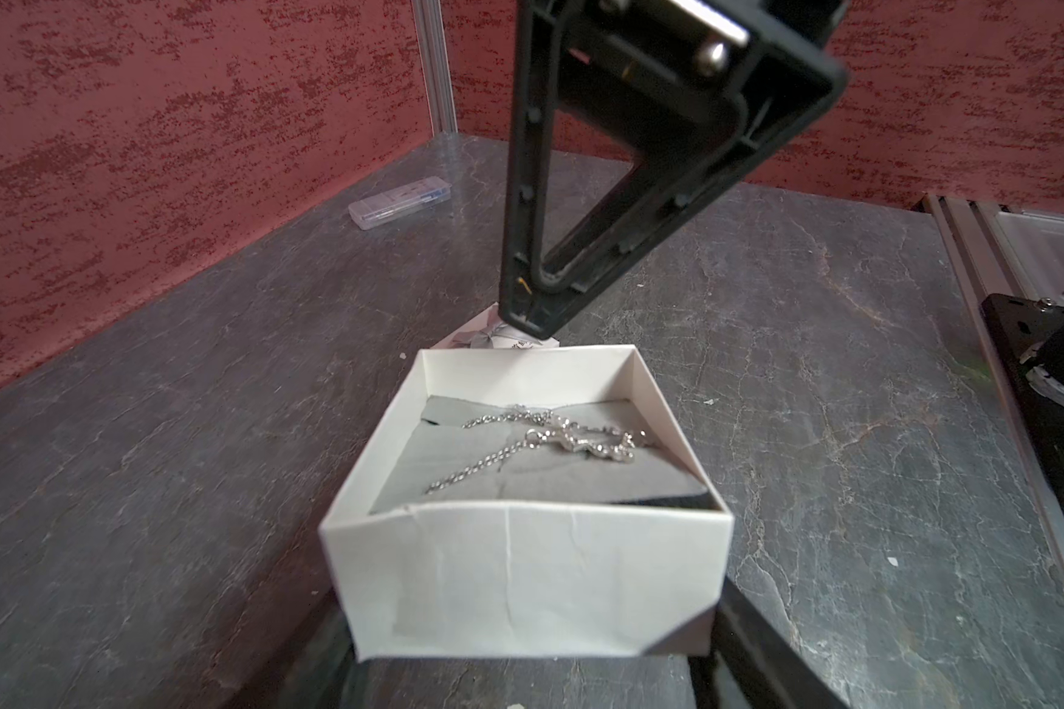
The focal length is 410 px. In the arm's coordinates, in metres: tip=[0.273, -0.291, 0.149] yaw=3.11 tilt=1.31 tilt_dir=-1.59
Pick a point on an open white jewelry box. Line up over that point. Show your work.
Open white jewelry box: pixel (518, 580)
Where the gripper would land: (528, 574)
Offset right in the image: about -0.001 m
Offset up in the image: about -0.010 m
Image right, in the arm's axes = (cos(yaw), sin(yaw)) = (cos(3.11), sin(3.11)) = (-1.000, 0.032)
Image up, in the arm's axes = (-sin(yaw), cos(yaw)) = (-0.032, -1.000)
Move = offset right * image right + offset up * image up = -0.001 * (-1.000, 0.032) + (-0.010) * (-0.032, -1.000) = (0.001, 0.010) m
Goal = tip + move = (0.273, -0.291) + (0.001, 0.010) = (0.274, -0.281) m
Distance to move = sqrt(0.001^2 + 0.010^2) = 0.010 m
Lined up before moving (within 0.02 m)? 0.010 < 0.02, so yes
